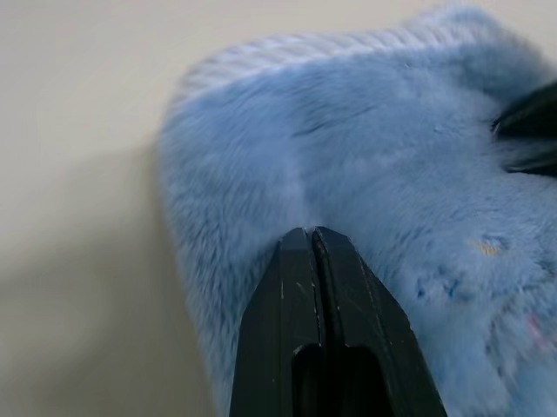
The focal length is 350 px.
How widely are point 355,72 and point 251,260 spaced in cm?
7.1

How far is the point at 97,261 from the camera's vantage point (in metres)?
0.10

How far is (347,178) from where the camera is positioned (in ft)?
0.34

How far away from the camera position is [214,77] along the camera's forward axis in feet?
0.34

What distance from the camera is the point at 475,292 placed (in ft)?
0.28

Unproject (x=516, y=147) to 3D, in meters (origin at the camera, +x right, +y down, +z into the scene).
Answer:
(0.080, -0.021, 0.114)

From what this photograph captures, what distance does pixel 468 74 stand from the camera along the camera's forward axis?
125mm

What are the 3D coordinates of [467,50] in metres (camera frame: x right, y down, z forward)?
(0.071, -0.060, 0.126)

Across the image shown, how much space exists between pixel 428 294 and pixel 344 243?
27 millimetres

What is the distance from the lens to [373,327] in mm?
61

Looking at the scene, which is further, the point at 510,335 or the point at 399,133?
the point at 399,133

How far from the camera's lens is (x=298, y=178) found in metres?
0.10

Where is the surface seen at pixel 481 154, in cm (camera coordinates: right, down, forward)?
(6.7, -1.8, 11.2)

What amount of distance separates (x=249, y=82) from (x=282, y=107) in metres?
0.01

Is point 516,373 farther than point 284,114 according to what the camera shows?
No

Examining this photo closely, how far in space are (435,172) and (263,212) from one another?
0.06 meters

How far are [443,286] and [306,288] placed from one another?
4.0 cm

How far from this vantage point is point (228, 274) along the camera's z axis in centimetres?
8.6

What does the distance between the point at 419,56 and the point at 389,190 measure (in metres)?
0.06

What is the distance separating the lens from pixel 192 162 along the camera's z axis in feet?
0.31

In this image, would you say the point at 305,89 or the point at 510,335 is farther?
the point at 305,89
